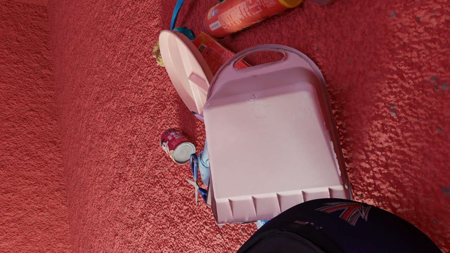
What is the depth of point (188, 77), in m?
0.711
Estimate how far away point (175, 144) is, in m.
0.825
